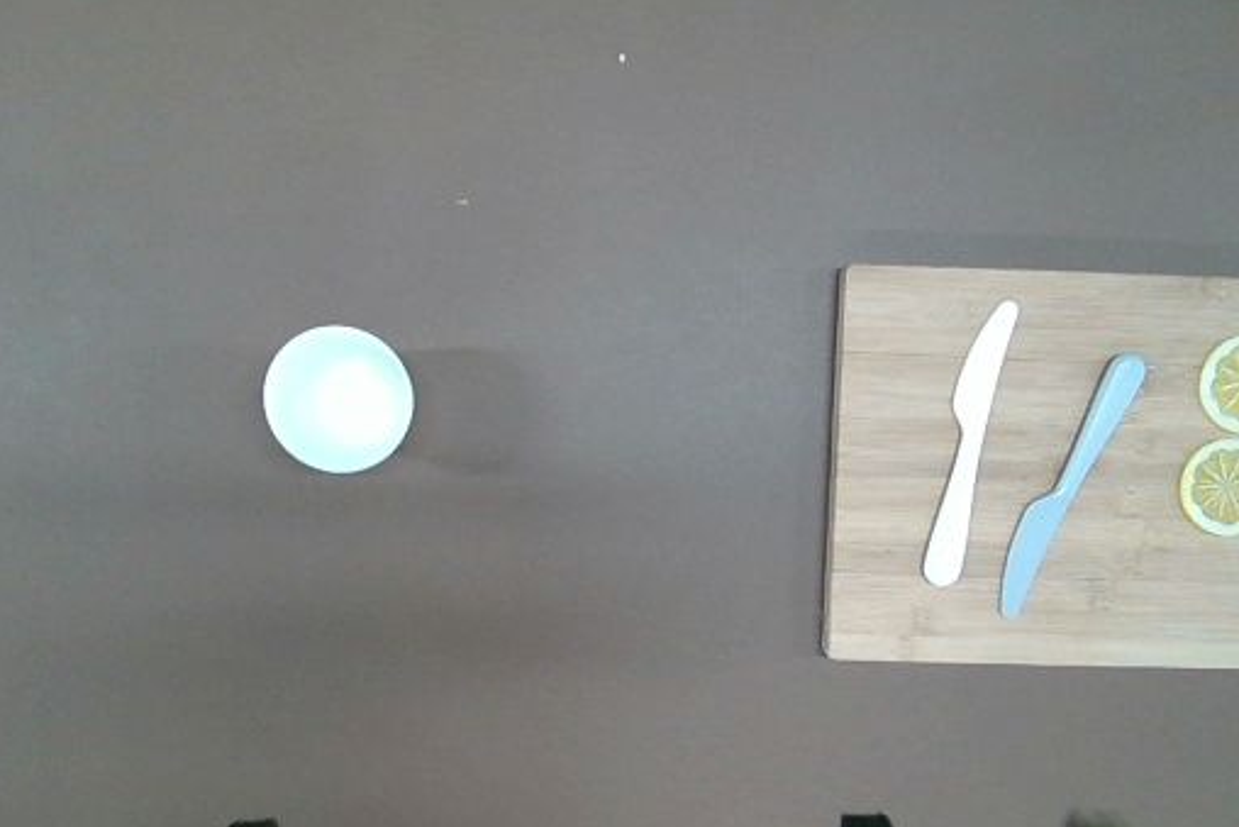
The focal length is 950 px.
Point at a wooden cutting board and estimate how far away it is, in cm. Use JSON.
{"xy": [1135, 586], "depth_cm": 57.4}
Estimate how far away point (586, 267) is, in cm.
56.7
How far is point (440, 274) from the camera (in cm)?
56.7
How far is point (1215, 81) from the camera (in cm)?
56.2
